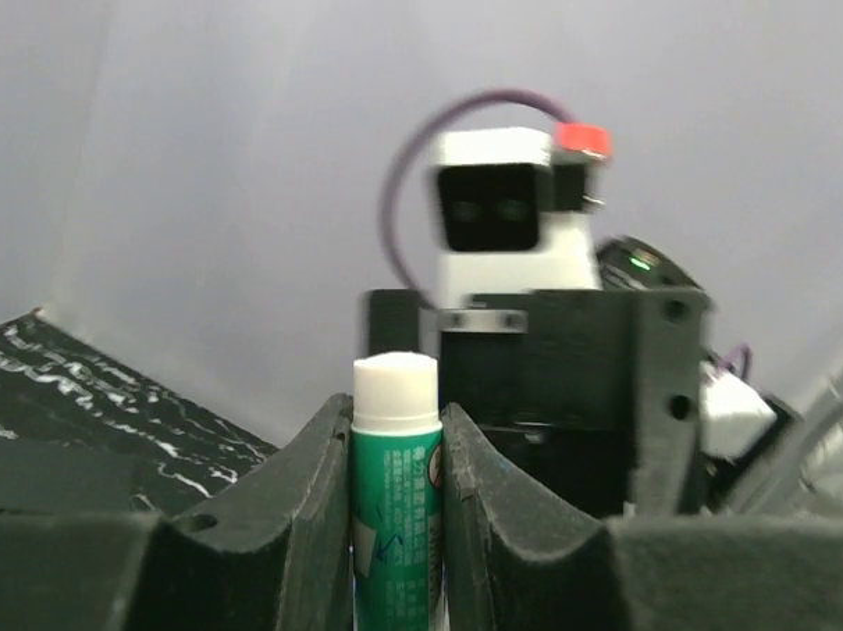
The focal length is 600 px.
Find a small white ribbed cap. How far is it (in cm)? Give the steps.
Position in the image: (394, 375)
Edges: (354, 394), (437, 394)
Size in pixels = 437 - 354 = 83 px
Physical size ≈ 1.7 cm
Distance from the camera = focal length · physical size / size in pixels = 600 · 1.7 / 83 = 12.3 cm
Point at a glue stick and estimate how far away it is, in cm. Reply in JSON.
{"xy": [398, 589], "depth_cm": 11.8}
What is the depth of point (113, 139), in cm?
80.9
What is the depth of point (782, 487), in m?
0.79
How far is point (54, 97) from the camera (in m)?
0.74
